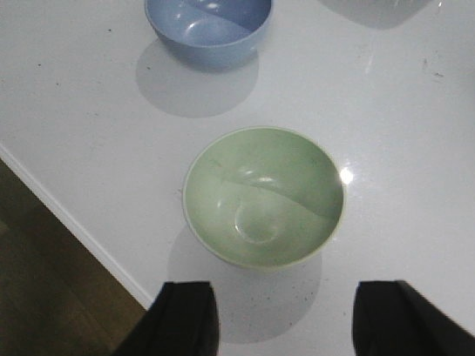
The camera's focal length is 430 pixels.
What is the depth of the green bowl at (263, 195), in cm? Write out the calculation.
True size ≈ 12.5 cm
Edges: (211, 250), (315, 145)
Size in the image = √((315 - 211)² + (250 - 145)²) = 148 px
Distance = focal length · true size / size in the image = 430 · 12.5 / 148 = 36.3 cm
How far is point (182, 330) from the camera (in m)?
0.09
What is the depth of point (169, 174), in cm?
42.0
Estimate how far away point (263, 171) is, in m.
0.39
